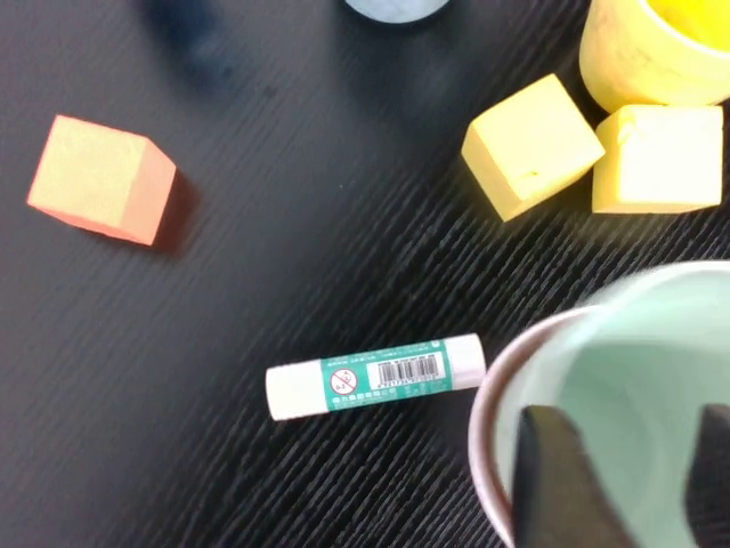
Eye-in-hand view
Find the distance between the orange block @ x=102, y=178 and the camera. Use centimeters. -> 27.0 cm.
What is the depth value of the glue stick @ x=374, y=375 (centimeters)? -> 26.7 cm.
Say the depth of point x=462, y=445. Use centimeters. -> 28.2 cm.
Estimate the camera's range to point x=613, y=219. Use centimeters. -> 29.9 cm.
